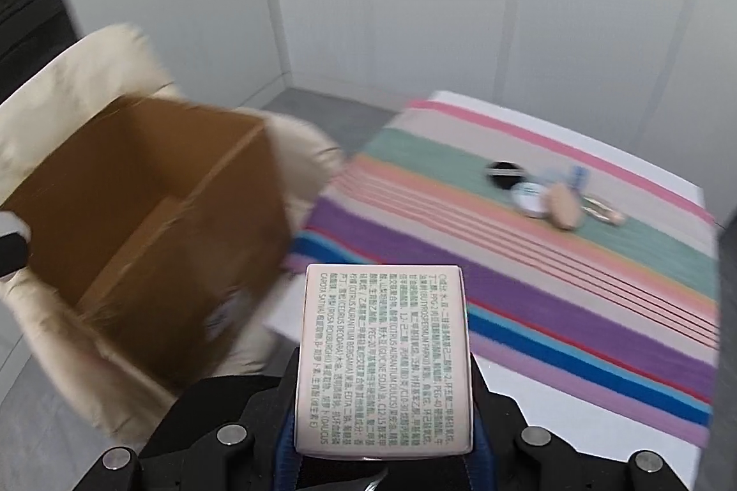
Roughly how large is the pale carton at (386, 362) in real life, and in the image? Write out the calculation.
Actual size ≈ 4.3 cm
Edge pixels: (298, 362), (471, 363)
Size in the image = √((471 - 298)² + (363 - 362)²) = 173 px
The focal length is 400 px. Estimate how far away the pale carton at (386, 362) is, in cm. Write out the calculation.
Depth = focal length × actual size / size in the image = 400 × 4.3 / 173 = 9.9 cm
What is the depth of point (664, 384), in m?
0.363
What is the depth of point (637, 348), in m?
0.395
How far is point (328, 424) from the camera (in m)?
0.086
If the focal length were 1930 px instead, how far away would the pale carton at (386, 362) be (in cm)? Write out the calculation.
Depth = focal length × actual size / size in the image = 1930 × 4.3 / 173 = 48.0 cm
